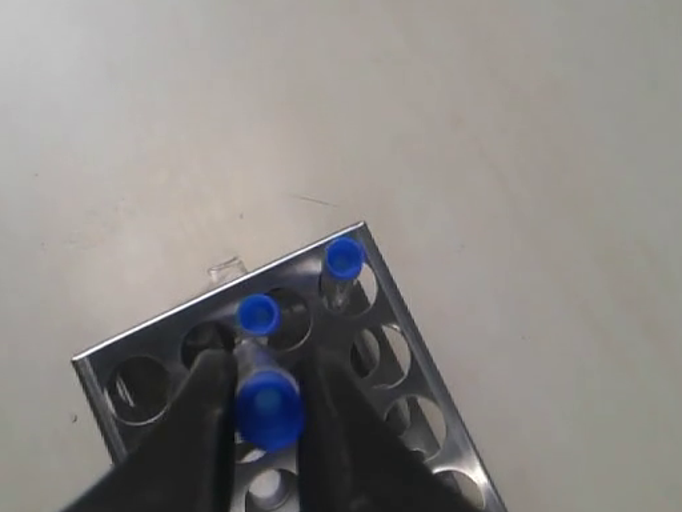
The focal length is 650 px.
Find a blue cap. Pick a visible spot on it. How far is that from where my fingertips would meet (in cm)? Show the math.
Where the fingertips would meet: at (269, 398), depth ≈ 12.0 cm
Blue cap: at (344, 254), depth ≈ 19.4 cm
Ahead = object depth - fingertip depth = 19.4 - 12.0 = 7.4 cm
Right of the fingertips ≈ 2.2 cm
Down from the fingertips ≈ -2.3 cm
Straight-line distance = √(ahead² + right² + down²) = √(7.4² + 2.2² + (-2.3)²) = 8.1 cm
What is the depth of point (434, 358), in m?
0.314
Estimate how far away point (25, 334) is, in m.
0.293
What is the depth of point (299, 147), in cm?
32.4
